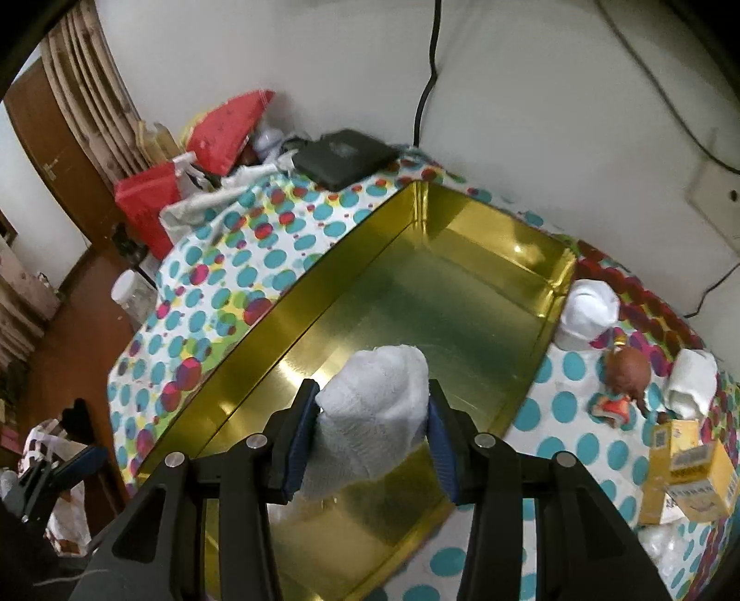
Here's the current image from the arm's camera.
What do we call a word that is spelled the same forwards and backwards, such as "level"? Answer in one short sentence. It is called a palindrome.
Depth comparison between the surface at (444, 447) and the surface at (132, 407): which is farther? the surface at (132, 407)
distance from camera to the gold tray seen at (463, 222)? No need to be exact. 23 cm
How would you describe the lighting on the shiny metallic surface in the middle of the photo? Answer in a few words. Indoor light with bright reflections.
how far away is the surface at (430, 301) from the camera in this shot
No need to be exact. 22 cm
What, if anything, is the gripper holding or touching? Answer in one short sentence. The gripper is holding a bundled piece of white fabric between its jaws.
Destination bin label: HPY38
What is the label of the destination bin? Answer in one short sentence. The destination bin label is HPY38.
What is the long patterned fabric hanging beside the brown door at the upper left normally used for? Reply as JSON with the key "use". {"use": "covering a window or doorway for privacy or to block light"}
